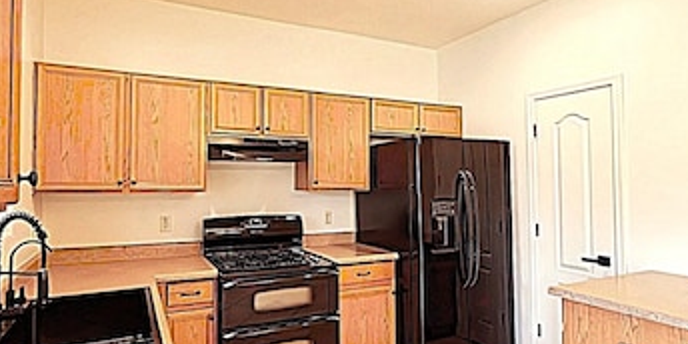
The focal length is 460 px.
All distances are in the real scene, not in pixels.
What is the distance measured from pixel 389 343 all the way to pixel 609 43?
2.45 m

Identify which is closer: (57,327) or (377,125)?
(57,327)

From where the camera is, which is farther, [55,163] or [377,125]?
[377,125]

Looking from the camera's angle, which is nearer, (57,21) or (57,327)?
(57,327)

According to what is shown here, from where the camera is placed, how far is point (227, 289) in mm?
2604

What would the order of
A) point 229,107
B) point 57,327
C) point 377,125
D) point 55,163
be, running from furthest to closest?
point 377,125 > point 229,107 > point 55,163 > point 57,327

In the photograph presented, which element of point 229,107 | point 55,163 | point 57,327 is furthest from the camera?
point 229,107

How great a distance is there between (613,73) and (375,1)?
1631mm

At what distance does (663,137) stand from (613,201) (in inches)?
18.4

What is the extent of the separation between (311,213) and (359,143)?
0.69 meters

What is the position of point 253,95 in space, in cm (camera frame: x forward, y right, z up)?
(322, -66, 53)

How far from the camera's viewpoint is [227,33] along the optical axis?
3550mm

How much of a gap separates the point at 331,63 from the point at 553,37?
5.47 feet

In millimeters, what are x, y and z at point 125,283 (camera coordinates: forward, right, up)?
(2261, -1151, -580)

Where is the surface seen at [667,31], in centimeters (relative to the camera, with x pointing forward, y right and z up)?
(290, 181, 78)

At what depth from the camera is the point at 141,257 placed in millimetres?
3012

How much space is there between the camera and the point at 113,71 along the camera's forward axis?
9.31 ft

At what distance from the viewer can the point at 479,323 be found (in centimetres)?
344

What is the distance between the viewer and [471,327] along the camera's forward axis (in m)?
3.39

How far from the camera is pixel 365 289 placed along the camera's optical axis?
3219 millimetres

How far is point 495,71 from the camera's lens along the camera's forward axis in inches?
156

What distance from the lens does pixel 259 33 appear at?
12.1 ft

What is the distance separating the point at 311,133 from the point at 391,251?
41.9 inches
